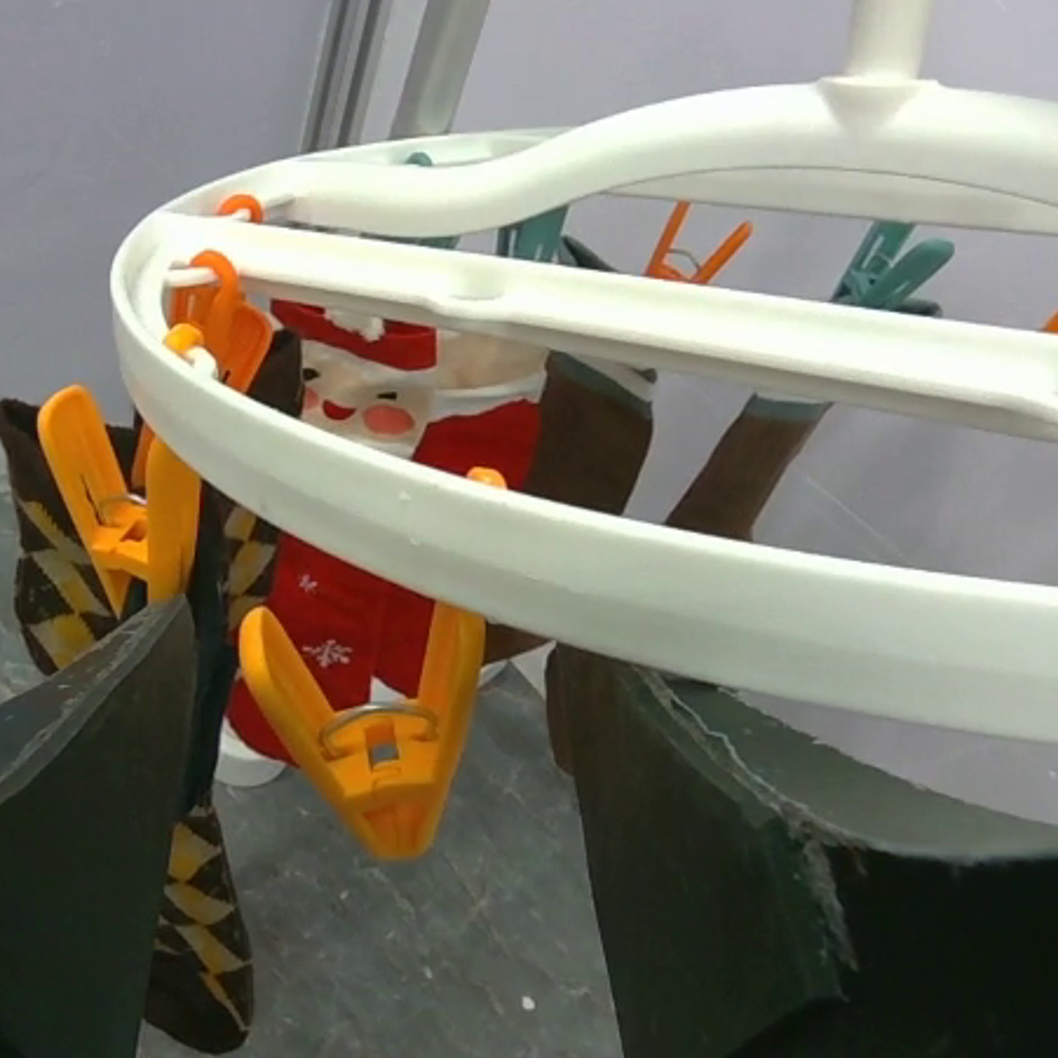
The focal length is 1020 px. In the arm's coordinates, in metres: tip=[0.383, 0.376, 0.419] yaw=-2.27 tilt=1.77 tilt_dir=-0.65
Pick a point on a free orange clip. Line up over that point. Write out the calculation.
Free orange clip: pixel (369, 735)
Spot straight below the gripper: below the picture
Gap right in the picture: about 0.004 m
Gap up in the picture: about -0.007 m, after correcting for the viewing angle (in raw pixels, the point is above the landing spot)
Picture right, in the arm's axes = (cos(yaw), sin(yaw)) = (cos(-2.27), sin(-2.27)) = (-0.644, -0.765)
Picture up, in the arm's axes = (-sin(yaw), cos(yaw)) = (0.765, -0.644)
Move = gap right * picture right + gap up * picture up = 0.004 * (-0.644, -0.765) + (-0.007) * (0.765, -0.644) = (-0.008, 0.001) m
Goal = tip + move = (0.383, 0.376) + (-0.008, 0.001) = (0.375, 0.377) m
Distance to move = sqrt((-0.008)^2 + 0.001^2) = 0.008 m
Lined up before the move (within 0.02 m)? 0.008 < 0.02, so yes
